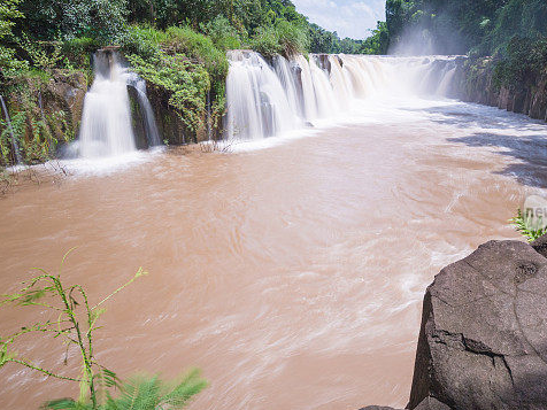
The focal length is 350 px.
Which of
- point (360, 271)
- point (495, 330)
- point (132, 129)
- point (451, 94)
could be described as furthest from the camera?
point (451, 94)

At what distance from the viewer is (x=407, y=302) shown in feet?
12.7

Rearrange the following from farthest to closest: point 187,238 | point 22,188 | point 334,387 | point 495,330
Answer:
point 22,188, point 187,238, point 334,387, point 495,330

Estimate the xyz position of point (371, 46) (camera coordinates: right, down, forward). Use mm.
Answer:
(19128, -30091, 64691)

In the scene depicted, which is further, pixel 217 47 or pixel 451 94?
pixel 451 94

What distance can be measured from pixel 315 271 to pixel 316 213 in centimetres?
194

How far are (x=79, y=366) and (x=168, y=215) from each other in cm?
340

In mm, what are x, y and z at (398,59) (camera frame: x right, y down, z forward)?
(10442, -11997, 27700)

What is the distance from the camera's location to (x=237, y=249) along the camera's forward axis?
5.42 meters

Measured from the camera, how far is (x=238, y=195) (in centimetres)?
749

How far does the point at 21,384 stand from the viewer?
3354mm

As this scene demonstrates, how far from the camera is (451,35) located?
124ft

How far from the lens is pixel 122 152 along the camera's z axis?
10.8 meters

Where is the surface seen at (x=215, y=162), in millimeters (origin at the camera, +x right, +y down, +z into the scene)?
(-1506, -1157, 9908)

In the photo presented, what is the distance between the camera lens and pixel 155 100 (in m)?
11.0

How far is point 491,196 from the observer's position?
6557 millimetres

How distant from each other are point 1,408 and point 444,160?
9.67 metres

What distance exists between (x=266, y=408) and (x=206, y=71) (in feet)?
34.2

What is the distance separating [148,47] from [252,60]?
11.8 ft

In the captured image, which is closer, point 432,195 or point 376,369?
point 376,369

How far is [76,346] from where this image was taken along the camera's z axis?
388cm

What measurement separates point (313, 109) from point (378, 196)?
32.7 feet

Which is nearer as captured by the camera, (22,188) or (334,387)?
(334,387)
